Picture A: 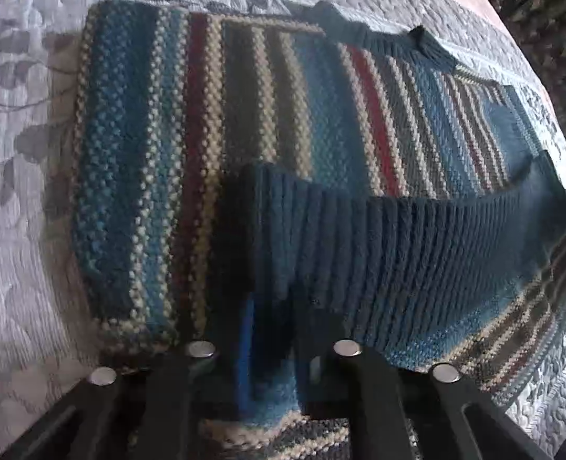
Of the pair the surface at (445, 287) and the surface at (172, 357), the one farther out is the surface at (445, 287).
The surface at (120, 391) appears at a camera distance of 63 mm.
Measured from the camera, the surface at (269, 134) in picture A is 152 mm away.
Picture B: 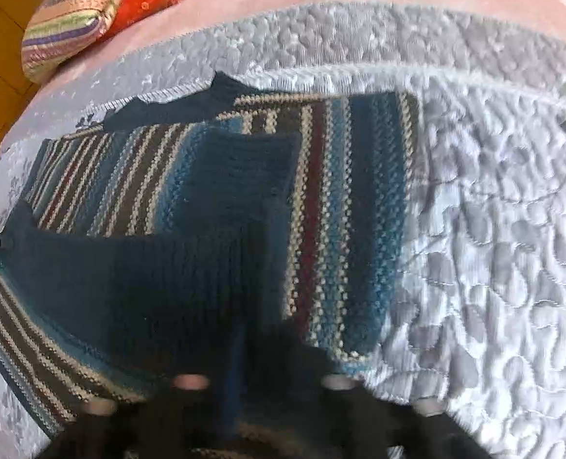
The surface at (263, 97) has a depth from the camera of 238 mm.
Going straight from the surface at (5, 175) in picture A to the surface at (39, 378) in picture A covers 98 mm.
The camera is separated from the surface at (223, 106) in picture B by 244 mm.
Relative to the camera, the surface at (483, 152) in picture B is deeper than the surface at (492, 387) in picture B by 55 mm.
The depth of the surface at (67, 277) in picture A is 121 mm.
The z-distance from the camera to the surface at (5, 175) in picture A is 113 mm.
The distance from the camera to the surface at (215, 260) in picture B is 177 mm.
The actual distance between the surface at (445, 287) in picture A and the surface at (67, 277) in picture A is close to 204 mm.
